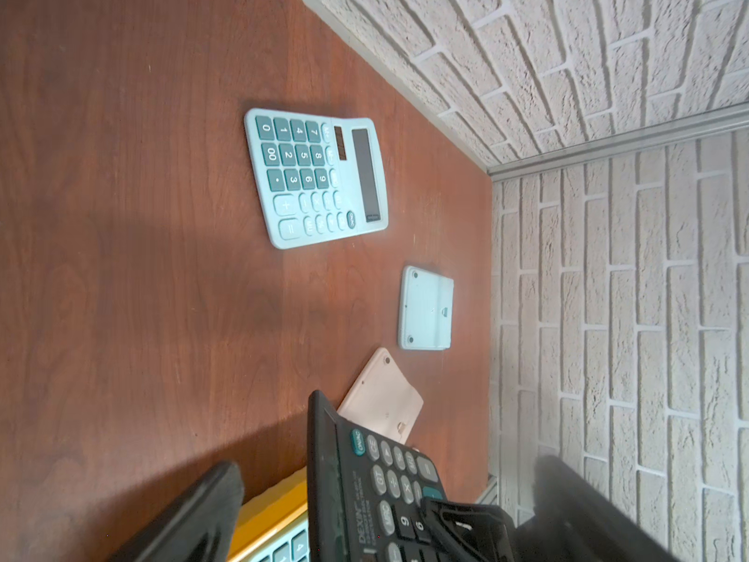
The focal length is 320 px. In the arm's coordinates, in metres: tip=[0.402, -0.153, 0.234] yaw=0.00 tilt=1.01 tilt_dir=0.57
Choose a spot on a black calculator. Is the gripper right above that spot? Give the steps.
Black calculator: pixel (370, 481)
Going straight down, the gripper lands at: (144, 366)
Gap right in the image: about 0.067 m
Gap up in the image: about -0.055 m
Image right, in the arm's axes = (cos(yaw), sin(yaw)) = (cos(0.00), sin(0.00)) = (1.000, 0.000)
Image up, in the arm's axes = (-sin(yaw), cos(yaw)) = (0.000, 1.000)
Move = gap right * image right + gap up * image up = 0.067 * (1.000, 0.000) + (-0.055) * (0.000, 1.000) = (0.067, -0.055) m
Target = tip + move = (0.402, -0.153) + (0.067, -0.055) = (0.469, -0.208) m
Distance to move = sqrt(0.067^2 + (-0.055)^2) = 0.087 m
Lined up (within 0.02 m)? 0.087 >= 0.02, so no
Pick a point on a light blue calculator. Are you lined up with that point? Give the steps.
Light blue calculator: pixel (313, 155)
Going straight down, the gripper lands at: (144, 366)
Gap right in the image: about 0.136 m
Gap up in the image: about 0.184 m
Image right, in the arm's axes = (cos(yaw), sin(yaw)) = (cos(0.00), sin(0.00)) = (1.000, 0.000)
Image up, in the arm's axes = (-sin(yaw), cos(yaw)) = (0.000, 1.000)
Move = gap right * image right + gap up * image up = 0.136 * (1.000, 0.000) + 0.184 * (0.000, 1.000) = (0.136, 0.184) m
Target = tip + move = (0.402, -0.153) + (0.136, 0.184) = (0.538, 0.031) m
Distance to move = sqrt(0.136^2 + 0.184^2) = 0.229 m
Lined up (within 0.02 m)? 0.229 >= 0.02, so no
